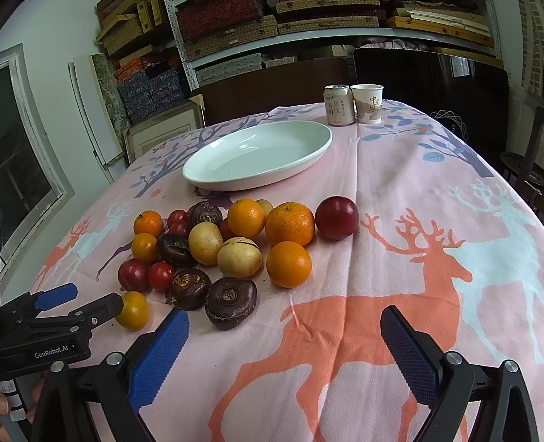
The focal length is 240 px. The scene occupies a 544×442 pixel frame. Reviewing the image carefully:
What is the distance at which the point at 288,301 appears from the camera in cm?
17.9

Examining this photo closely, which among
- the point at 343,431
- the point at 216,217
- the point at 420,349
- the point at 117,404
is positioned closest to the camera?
the point at 117,404

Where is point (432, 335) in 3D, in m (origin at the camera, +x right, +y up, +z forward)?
(0.111, -0.077, 0.122)

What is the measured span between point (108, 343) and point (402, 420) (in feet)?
0.87

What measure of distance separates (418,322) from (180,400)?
7.13 inches

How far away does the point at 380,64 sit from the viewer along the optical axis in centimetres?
88.5

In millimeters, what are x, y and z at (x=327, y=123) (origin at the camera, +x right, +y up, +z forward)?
(125, 226, 505)

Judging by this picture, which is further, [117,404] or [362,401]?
[362,401]

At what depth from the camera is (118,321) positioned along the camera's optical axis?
0.572 ft

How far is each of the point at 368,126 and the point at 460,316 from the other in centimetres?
41.6

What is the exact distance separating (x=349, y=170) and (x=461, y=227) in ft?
0.57

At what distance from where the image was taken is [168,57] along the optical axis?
1265 millimetres

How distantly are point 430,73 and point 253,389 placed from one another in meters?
2.88

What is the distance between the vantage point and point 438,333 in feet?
0.40

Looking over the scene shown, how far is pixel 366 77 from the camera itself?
95.0 cm

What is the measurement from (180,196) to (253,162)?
13.6 cm

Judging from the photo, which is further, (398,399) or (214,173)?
(214,173)

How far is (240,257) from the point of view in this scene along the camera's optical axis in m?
0.20

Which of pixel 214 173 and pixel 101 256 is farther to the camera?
pixel 214 173

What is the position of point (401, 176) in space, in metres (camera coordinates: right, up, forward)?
(0.166, 0.061, 0.271)

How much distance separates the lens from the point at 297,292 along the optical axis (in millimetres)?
184

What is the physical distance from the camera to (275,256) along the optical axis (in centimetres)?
18.6

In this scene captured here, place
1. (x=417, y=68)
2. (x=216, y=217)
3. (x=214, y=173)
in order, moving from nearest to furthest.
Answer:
1. (x=216, y=217)
2. (x=214, y=173)
3. (x=417, y=68)
